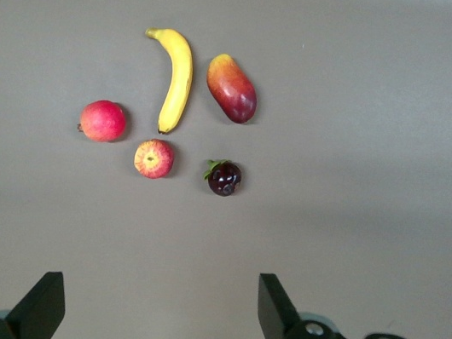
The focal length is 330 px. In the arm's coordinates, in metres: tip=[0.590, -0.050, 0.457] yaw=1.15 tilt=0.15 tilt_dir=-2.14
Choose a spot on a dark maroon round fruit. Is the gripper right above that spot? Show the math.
Dark maroon round fruit: pixel (223, 175)
Spot straight below the gripper: (211, 184)
Error right in the picture ≈ 0.022 m
Error up in the picture ≈ 0.017 m
Picture right, in the arm's axes = (cos(yaw), sin(yaw)) = (cos(1.15), sin(1.15)) = (0.408, 0.913)
Picture up, in the arm's axes = (-sin(yaw), cos(yaw)) = (-0.913, 0.408)
Move = error right × picture right + error up × picture up = 0.022 × (0.408, 0.913) + 0.017 × (-0.913, 0.408) = (-0.007, 0.027) m
Goal = tip + move = (0.590, -0.050) + (-0.007, 0.027) = (0.583, -0.023) m
Distance to move = √((-0.007)² + 0.027²) = 0.028 m
Lined up (within 0.02 m)? 0.028 ≥ 0.02, so no
